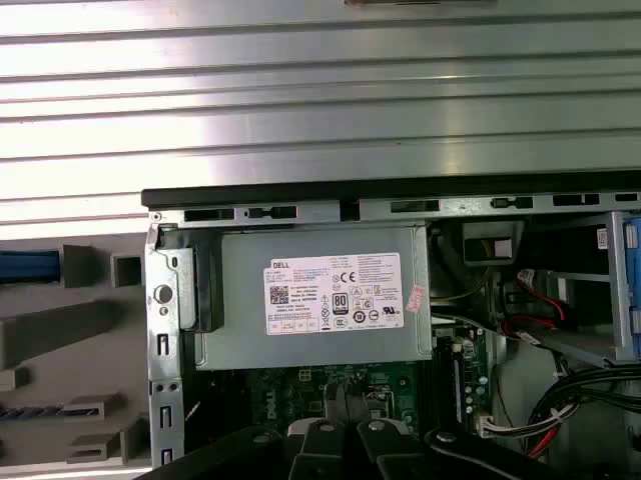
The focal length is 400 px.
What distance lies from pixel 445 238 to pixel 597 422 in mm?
234

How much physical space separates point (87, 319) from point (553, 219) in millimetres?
377

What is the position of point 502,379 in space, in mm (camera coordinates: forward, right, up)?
(369, 170, -127)

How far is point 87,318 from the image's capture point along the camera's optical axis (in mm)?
332

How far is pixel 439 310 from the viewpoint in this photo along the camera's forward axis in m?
0.365

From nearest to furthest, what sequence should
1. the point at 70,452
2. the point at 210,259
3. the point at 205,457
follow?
the point at 205,457 → the point at 210,259 → the point at 70,452

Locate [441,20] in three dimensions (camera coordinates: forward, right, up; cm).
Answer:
(39.0, 12.0, 22.3)

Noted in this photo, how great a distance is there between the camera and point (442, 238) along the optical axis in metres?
0.375

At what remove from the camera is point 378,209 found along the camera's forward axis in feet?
0.709

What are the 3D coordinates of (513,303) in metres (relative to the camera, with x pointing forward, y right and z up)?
(0.361, 0.176, -0.054)

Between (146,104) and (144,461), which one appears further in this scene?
(146,104)

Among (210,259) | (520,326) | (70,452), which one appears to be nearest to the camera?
(210,259)

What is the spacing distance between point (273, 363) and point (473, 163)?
0.282m

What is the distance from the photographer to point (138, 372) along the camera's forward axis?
36.8 cm

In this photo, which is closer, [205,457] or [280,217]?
[205,457]

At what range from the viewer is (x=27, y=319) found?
0.845ft

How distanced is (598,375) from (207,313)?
28.9cm

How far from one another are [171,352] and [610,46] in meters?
0.484

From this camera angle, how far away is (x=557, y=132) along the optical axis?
389mm

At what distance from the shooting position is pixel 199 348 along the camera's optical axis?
220 mm

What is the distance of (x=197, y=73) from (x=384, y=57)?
0.183 meters

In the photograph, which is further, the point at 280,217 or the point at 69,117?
the point at 69,117

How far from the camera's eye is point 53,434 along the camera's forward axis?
361 mm
